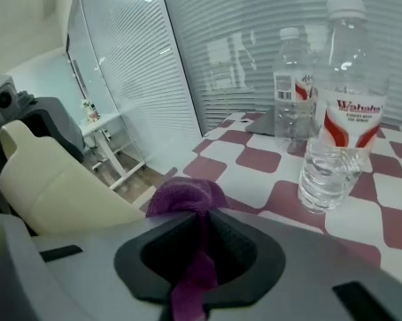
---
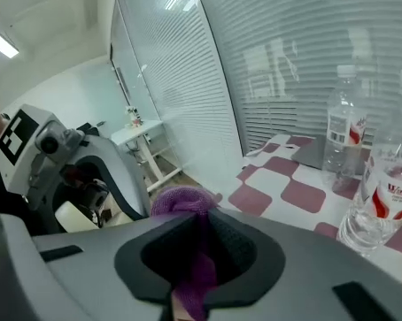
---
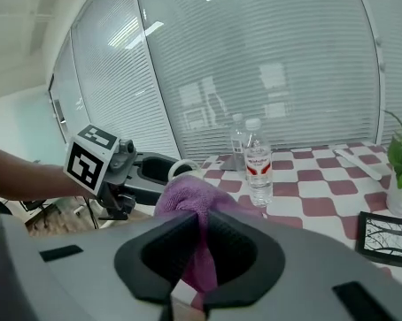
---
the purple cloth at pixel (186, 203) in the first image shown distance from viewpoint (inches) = 4.4
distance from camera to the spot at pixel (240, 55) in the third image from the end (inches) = 14.1
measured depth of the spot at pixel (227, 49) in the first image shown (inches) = 14.5
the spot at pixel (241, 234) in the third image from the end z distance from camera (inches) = 2.7
